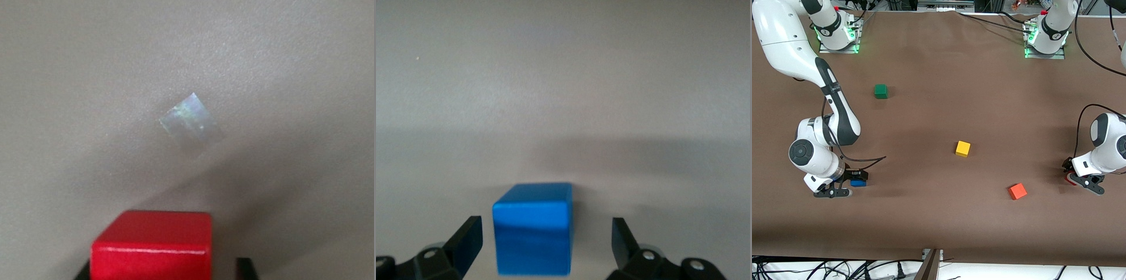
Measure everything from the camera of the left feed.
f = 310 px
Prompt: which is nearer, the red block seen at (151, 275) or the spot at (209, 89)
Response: Closer: the red block seen at (151, 275)

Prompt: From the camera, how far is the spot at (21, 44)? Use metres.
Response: The depth is 0.165 m.

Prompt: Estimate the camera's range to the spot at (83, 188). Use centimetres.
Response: I'd say 16.7 cm.

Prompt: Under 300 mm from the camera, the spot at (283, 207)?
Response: Yep

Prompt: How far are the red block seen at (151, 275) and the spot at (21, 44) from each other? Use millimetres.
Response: Just about 134 mm.

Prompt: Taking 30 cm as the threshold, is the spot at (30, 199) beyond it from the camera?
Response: Nope

